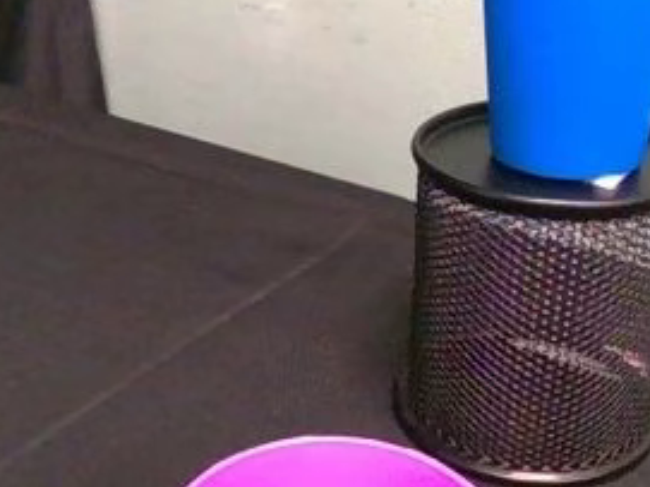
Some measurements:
Q: Straight-line distance, pixel (x=442, y=257) to pixel (x=634, y=339), in millimeters?
A: They're about 61 mm apart.
Q: Camera distance of pixel (x=442, y=257), in millimeters?
A: I'd estimate 284 mm.
Q: Is pixel (x=560, y=135) out past 400 mm from the camera?
A: No
Q: camera to pixel (x=622, y=106) distance pls
(in millimeters)
A: It's about 262 mm away.
Q: distance from camera to pixel (x=238, y=416), in millimeters?
A: Pixel (x=238, y=416) sits about 330 mm away.
Q: If I'm looking through this camera, how far away is pixel (x=634, y=339), in millimeters?
A: Roughly 285 mm from the viewpoint.
Q: Figure out the depth difference between pixel (x=13, y=68) and the closer pixel (x=569, y=68)
(in millimeters)
A: Estimated 727 mm.
Q: Find the distance between pixel (x=569, y=68) and pixel (x=238, y=416). (in millimeters)
A: That's roughly 161 mm.
